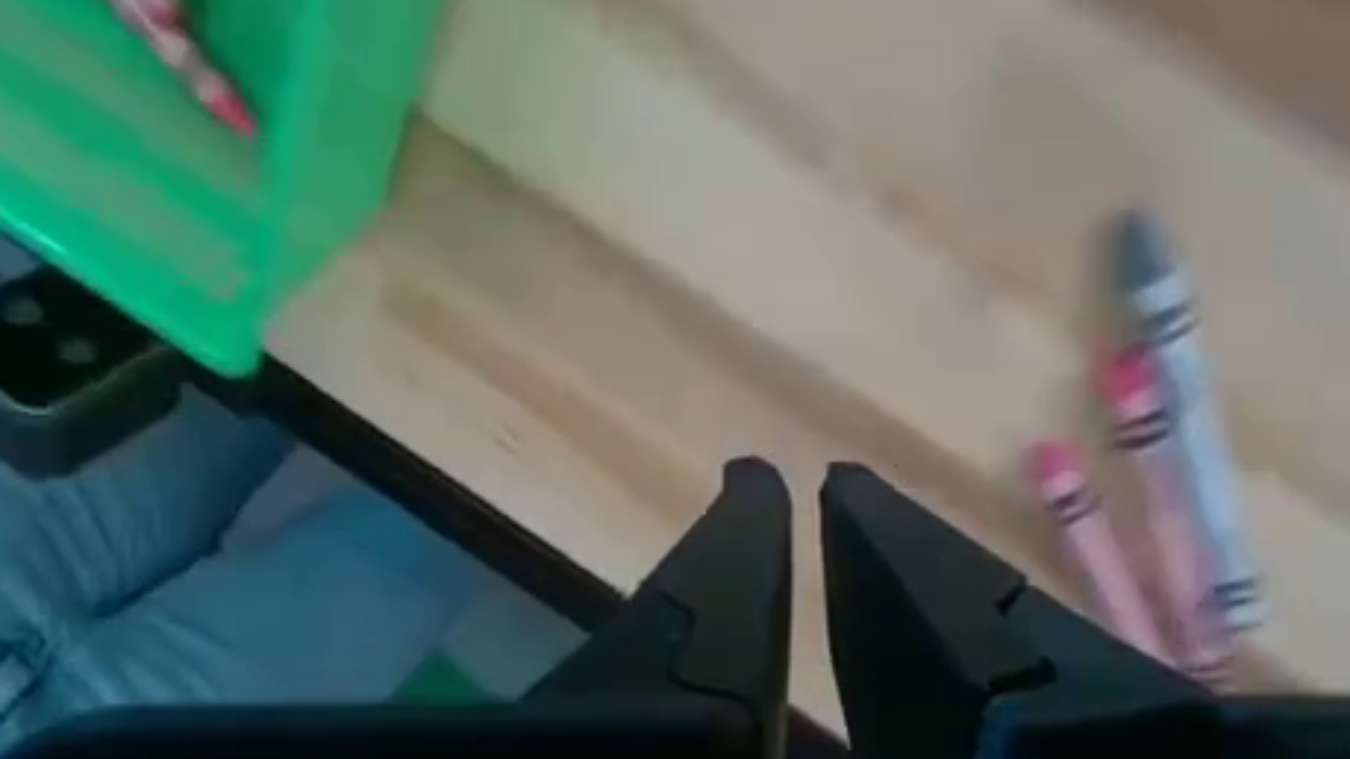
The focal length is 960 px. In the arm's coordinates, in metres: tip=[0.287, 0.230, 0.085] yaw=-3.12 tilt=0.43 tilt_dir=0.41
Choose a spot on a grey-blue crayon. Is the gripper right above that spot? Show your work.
Grey-blue crayon: pixel (1154, 283)
Going straight down, the gripper lands at: (962, 225)
Gap right in the image ≈ 0.035 m
Gap up in the image ≈ -0.006 m
Image right, in the arm's axes = (cos(yaw), sin(yaw)) = (cos(-3.12), sin(-3.12)) = (-1.000, -0.022)
Image up, in the arm's axes = (-sin(yaw), cos(yaw)) = (0.022, -1.000)
Move = gap right × image right + gap up × image up = 0.035 × (-1.000, -0.022) + (-0.006) × (0.022, -1.000) = (-0.035, 0.005) m
Goal = tip + move = (0.287, 0.230) + (-0.035, 0.005) = (0.252, 0.235) m
Distance to move = √((-0.035)² + 0.005²) = 0.035 m
Lined up (within 0.02 m)? 0.035 ≥ 0.02, so no
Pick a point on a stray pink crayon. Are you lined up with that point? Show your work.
Stray pink crayon: pixel (1063, 483)
Going straight down, the gripper lands at: (962, 225)
Gap right in the image ≈ 0.027 m
Gap up in the image ≈ -0.052 m
Image right, in the arm's axes = (cos(yaw), sin(yaw)) = (cos(-3.12), sin(-3.12)) = (-1.000, -0.022)
Image up, in the arm's axes = (-sin(yaw), cos(yaw)) = (0.022, -1.000)
Move = gap right × image right + gap up × image up = 0.027 × (-1.000, -0.022) + (-0.052) × (0.022, -1.000) = (-0.028, 0.051) m
Goal = tip + move = (0.287, 0.230) + (-0.028, 0.051) = (0.259, 0.281) m
Distance to move = √((-0.028)² + 0.051²) = 0.058 m
Lined up (within 0.02 m)? 0.058 ≥ 0.02, so no
